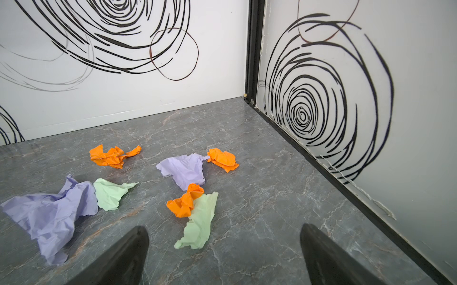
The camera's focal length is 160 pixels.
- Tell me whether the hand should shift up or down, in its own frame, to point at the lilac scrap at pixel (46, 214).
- down
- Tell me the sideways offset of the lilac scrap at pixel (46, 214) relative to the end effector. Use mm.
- 216 millimetres left
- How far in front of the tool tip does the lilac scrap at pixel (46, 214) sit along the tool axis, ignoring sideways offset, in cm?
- 7.9 centimetres
